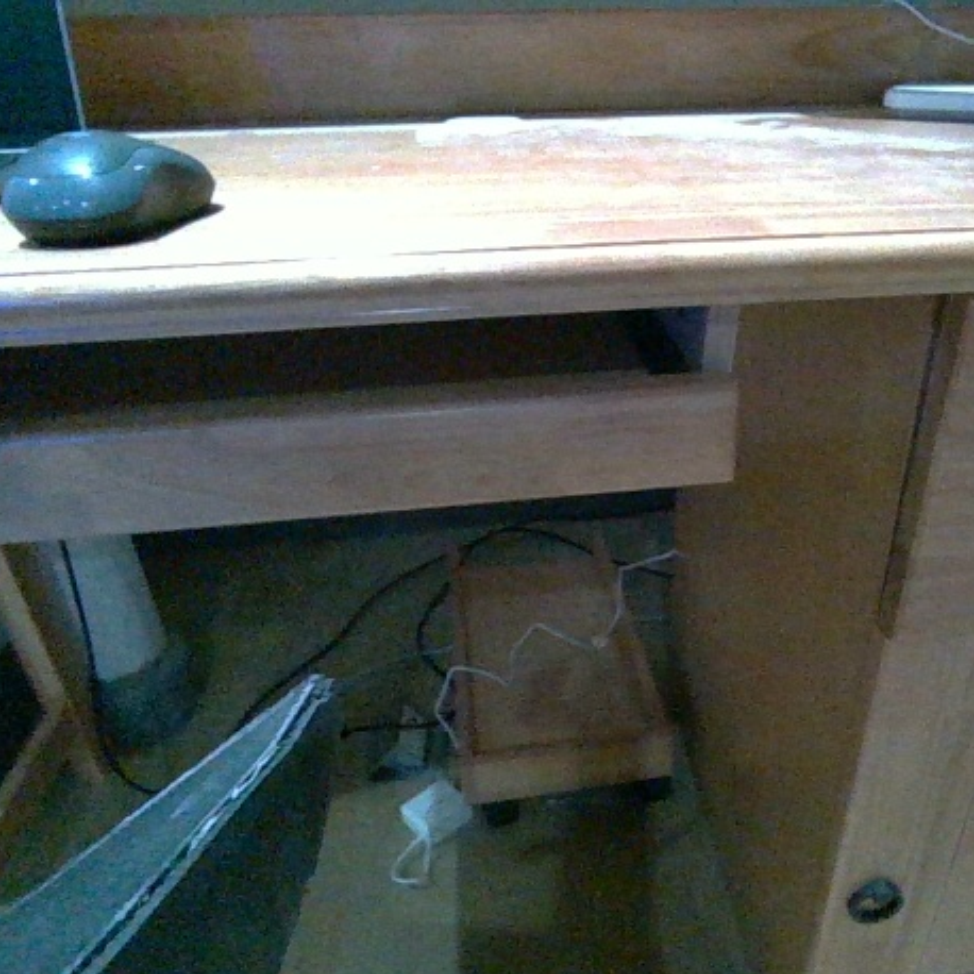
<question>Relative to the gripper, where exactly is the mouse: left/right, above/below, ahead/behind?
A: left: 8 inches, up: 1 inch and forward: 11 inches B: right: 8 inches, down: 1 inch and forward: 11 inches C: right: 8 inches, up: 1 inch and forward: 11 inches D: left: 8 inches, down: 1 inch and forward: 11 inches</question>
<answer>A</answer>
